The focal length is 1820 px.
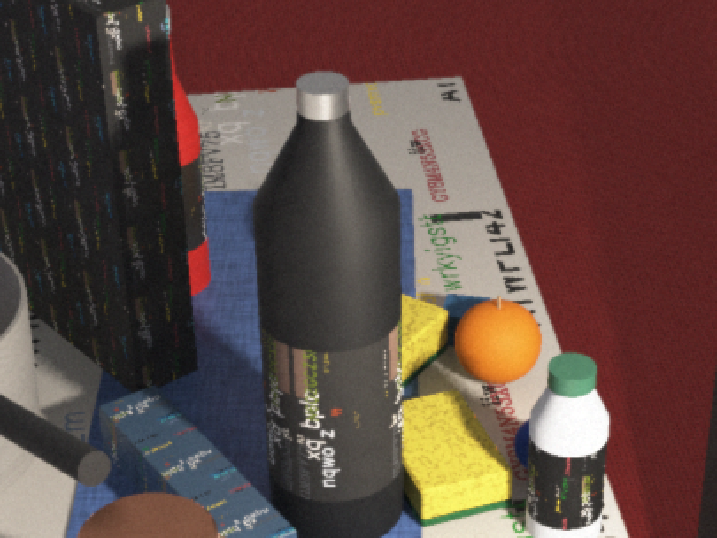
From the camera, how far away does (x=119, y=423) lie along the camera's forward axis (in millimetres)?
1222

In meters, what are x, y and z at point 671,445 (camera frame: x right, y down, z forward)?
(0.466, 0.261, 2.687)

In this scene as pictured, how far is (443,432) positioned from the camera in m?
1.221

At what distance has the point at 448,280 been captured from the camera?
1.443 m

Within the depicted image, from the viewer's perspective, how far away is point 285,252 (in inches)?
41.60

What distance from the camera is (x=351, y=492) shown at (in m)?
1.145

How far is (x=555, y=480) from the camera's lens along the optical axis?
114.1 centimetres

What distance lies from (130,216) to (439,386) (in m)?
0.259

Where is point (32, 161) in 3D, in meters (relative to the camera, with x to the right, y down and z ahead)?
(-0.232, -0.076, 1.309)

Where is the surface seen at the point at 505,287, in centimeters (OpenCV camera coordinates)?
(11.6, 1.5, 143.3)

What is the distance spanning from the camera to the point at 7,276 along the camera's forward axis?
4.160ft

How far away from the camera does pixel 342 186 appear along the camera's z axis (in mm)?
1044

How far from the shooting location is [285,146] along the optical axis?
1058 mm
